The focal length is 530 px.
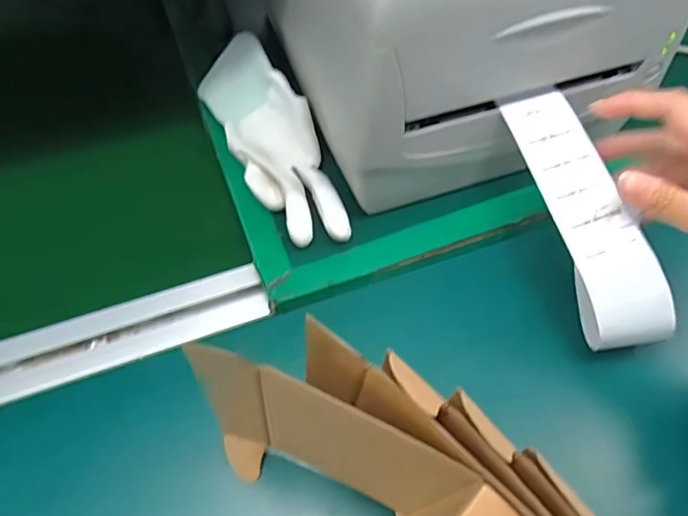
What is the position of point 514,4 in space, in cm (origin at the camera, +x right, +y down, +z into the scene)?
(8.6, -12.7, 26.8)

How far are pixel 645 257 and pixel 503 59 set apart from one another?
0.133m

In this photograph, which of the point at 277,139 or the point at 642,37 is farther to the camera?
the point at 277,139

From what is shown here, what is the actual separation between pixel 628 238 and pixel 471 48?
0.134 meters

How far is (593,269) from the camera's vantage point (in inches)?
11.42

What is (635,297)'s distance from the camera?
0.951 feet

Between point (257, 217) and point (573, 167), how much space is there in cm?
19.8

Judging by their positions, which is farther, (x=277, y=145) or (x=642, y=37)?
(x=277, y=145)

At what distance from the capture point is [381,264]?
0.343m

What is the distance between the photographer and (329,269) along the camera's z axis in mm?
336

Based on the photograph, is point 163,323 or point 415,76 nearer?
point 415,76

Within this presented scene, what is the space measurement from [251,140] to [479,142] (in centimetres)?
15.5

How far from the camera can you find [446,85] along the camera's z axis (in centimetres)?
29.0

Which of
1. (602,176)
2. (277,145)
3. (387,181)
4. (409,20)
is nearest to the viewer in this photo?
(409,20)

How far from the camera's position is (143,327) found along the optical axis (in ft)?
1.126

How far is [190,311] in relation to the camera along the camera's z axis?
0.360m

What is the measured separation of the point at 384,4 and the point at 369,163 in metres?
0.091

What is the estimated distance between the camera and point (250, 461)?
0.282 m

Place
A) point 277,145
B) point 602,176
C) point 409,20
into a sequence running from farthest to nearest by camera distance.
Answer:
point 277,145
point 602,176
point 409,20

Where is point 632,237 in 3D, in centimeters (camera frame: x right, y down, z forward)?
(15.8, -1.1, 29.2)

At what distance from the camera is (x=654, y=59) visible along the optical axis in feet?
1.060

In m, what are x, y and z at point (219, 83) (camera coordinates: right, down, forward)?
(-0.091, -0.128, 0.388)

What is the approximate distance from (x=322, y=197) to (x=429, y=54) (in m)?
0.116
